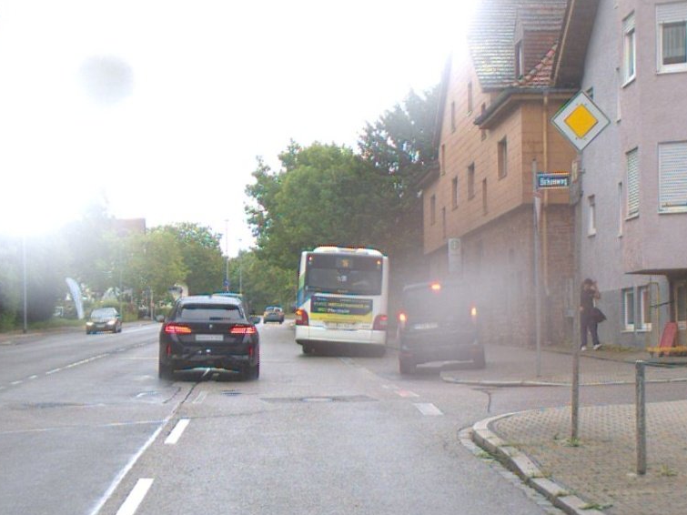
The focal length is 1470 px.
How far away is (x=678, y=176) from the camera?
100 feet

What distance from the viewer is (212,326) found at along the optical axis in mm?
26523

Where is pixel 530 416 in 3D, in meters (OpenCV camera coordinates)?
(2.15, 1.76, 17.04)

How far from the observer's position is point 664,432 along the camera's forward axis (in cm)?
1456

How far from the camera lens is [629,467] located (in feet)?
40.7

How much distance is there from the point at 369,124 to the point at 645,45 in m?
35.3

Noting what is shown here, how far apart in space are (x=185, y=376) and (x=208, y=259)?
2.08 m

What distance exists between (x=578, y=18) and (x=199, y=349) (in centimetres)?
1752

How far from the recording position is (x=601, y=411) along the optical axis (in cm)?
1703

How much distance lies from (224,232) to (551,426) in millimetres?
12054

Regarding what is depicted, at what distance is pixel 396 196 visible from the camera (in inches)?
2542

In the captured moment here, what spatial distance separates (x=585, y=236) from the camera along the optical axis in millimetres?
40917

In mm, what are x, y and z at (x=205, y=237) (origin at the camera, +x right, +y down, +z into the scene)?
(-2495, -355, 26455)

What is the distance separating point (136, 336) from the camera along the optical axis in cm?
2652

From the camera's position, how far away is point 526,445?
13899 mm

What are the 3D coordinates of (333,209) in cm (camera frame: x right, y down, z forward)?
(-44, -201, 6538)
